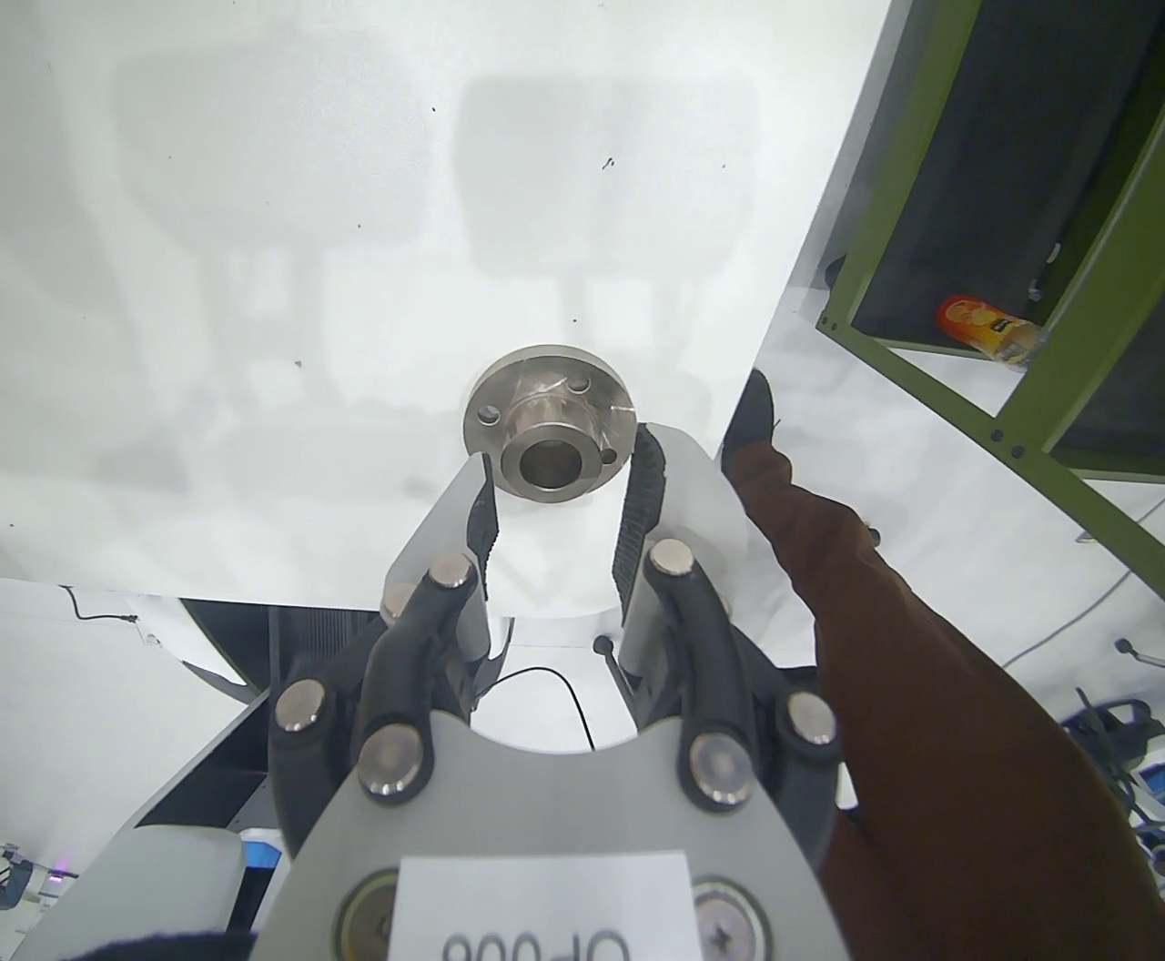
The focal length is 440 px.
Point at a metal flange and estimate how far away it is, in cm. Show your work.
Position in the image: (544, 381)
Edge pixels: (498, 360), (602, 484)
Size in the image = √((602 - 498)² + (484 - 360)²) = 162 px
True size ≈ 4.9 cm
Depth = focal length × true size / size in the image = 440 × 4.9 / 162 = 13.3 cm
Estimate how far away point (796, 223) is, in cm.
11.1
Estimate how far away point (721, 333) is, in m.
0.130
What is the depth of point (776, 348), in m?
0.784
